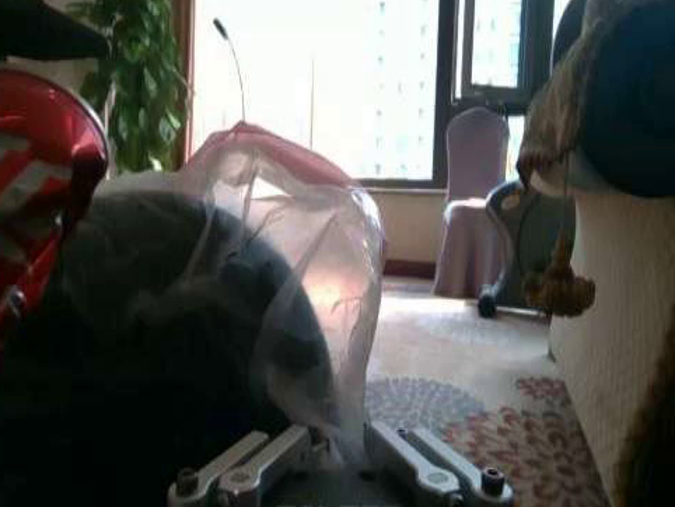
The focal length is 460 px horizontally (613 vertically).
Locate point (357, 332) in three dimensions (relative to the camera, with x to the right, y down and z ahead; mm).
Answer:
(8, 27, 208)

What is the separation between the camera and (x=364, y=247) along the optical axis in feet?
0.719

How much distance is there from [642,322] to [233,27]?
3.435m

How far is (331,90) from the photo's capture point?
3.459m

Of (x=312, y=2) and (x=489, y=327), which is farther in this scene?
(x=312, y=2)

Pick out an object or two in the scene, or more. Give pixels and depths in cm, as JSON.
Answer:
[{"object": "bag", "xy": [303, 241], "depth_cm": 20.5}]

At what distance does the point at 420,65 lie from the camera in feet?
11.134

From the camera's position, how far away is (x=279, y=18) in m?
3.463

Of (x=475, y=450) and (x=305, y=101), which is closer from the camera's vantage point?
(x=475, y=450)

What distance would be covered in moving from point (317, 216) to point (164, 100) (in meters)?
3.225

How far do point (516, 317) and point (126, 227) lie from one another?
7.387ft

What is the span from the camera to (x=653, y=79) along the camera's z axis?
627 mm

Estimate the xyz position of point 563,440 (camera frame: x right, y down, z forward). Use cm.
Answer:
(53.0, 33.3, 111.5)

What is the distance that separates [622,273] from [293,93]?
2909mm

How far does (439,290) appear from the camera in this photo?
8.832 feet

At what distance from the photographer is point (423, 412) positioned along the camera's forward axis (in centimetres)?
121.2

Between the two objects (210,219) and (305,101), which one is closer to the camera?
(210,219)

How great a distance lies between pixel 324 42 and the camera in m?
3.371
